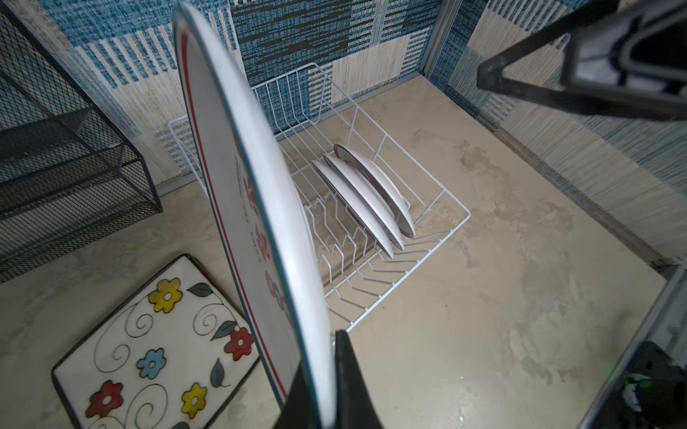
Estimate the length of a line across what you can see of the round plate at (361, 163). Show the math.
Physical span ≈ 14.6 cm
Edge pixels: (346, 147), (414, 227)
Span in pixels = sqrt((414 - 346)^2 + (227 - 147)^2) = 105 px
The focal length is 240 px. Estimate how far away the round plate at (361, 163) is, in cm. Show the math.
Distance = focal length * physical span / span in pixels = 240 * 14.6 / 105 = 33.4 cm
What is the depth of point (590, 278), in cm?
47.9
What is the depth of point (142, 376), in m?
0.327
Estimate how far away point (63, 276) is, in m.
0.409
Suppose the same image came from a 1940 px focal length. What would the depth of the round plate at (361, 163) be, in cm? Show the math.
Distance = focal length * physical span / span in pixels = 1940 * 14.6 / 105 = 269.8 cm
